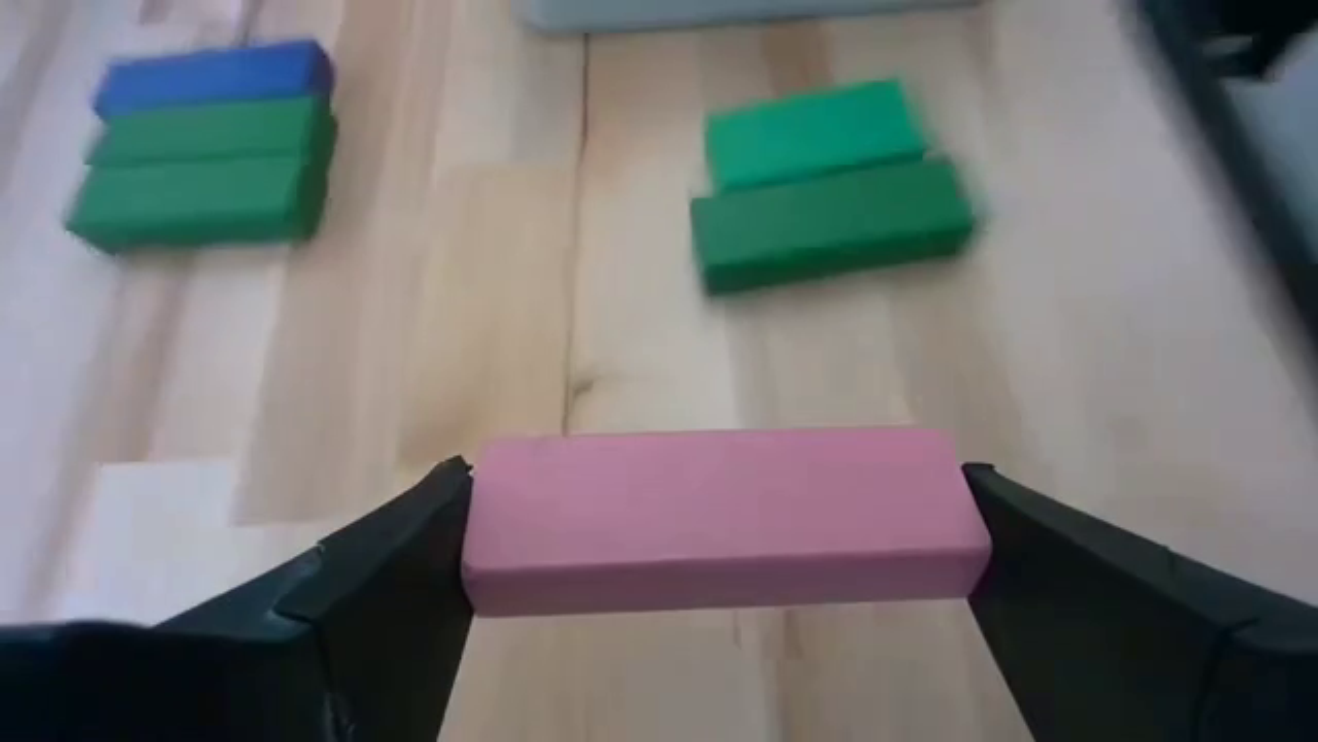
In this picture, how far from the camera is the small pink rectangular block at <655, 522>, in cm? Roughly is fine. About 9 centimetres.
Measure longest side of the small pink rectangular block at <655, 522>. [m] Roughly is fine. About 0.07 metres.
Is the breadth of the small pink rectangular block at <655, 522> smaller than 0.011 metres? Nope.
